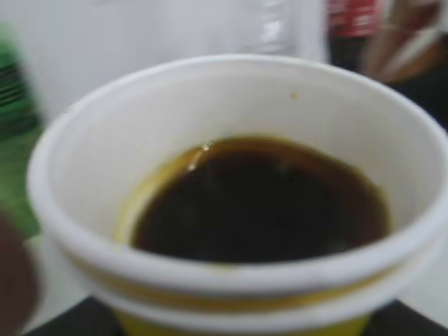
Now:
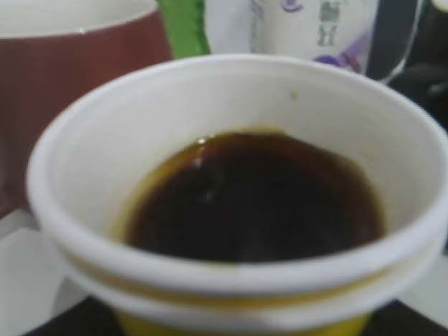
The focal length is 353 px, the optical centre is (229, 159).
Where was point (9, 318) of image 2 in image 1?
out of view
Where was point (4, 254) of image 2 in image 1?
out of view
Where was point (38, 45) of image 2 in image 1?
out of view
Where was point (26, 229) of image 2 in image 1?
out of view
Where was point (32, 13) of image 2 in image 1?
out of view
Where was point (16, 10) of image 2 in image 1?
out of view
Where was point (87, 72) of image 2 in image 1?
out of view
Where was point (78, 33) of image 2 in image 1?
out of view
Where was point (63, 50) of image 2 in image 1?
out of view
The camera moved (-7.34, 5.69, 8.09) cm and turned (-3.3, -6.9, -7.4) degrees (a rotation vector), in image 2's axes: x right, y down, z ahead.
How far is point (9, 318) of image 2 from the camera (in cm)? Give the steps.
Same point in image 1: out of view, so can't triangulate
Estimated depth: about 12.0 cm
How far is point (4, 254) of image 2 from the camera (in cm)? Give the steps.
Same point in image 1: out of view, so can't triangulate
Estimated depth: about 14.2 cm
